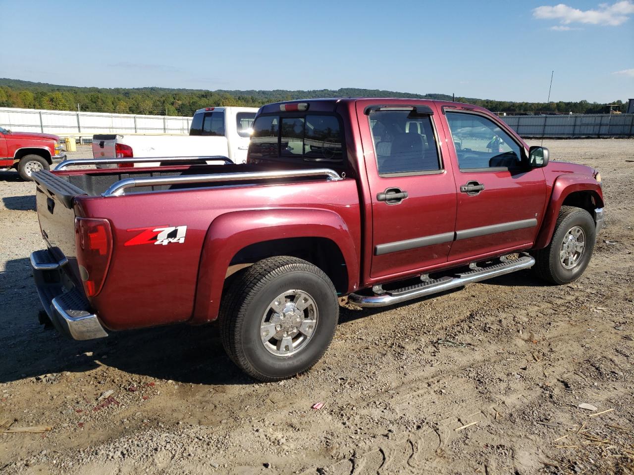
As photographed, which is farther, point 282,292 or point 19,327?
point 19,327

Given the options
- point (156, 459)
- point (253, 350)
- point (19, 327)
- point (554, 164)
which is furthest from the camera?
point (554, 164)

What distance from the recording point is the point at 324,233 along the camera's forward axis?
11.9 feet

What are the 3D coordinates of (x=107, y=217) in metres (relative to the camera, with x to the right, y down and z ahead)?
(-1.21, -0.11, 2.88)

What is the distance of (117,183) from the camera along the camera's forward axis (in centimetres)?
302

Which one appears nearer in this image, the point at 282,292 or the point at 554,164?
the point at 282,292

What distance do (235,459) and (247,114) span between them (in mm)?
9346

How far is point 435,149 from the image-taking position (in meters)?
4.38

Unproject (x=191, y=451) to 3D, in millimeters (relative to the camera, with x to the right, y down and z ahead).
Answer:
(-715, 1217, 2857)

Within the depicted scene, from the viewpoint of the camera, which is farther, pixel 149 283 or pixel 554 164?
pixel 554 164

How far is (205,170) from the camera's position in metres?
5.14

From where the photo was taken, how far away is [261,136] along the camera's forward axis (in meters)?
5.07

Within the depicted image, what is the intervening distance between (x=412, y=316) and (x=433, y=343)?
60 cm

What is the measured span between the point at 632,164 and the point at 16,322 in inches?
792

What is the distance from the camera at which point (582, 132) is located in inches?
1694

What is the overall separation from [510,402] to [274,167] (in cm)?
282

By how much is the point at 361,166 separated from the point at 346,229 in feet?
1.67

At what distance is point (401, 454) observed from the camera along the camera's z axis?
2.85 meters

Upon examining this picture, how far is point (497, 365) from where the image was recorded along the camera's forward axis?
3.91m

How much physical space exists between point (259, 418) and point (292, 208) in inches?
55.4

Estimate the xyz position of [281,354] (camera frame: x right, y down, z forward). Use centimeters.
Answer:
(-26, 84, 360)

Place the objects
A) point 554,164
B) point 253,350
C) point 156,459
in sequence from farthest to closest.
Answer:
1. point 554,164
2. point 253,350
3. point 156,459

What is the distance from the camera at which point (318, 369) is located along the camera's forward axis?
3.83 m
